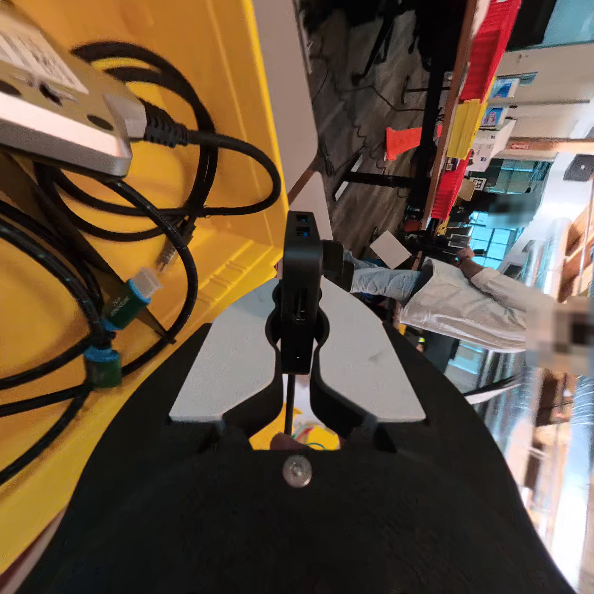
Query: In terms of distance from the camera, does the black switch located at (300, 273) exceed the yellow bin located at (205, 96)? True or false?
Result: false
Query: The silver box located at (61, 128) is how far from the camera? A rough figure will do.
Result: 8 centimetres
Query: What depth does the camera see point (235, 13) at? A rough figure will do.
Result: 14 centimetres
Query: Depth comparison between point (307, 235) and point (374, 235): which is farther?
Result: point (374, 235)
Query: What distance is point (268, 361) from the camera at? A rough figure will do.
Result: 8 centimetres
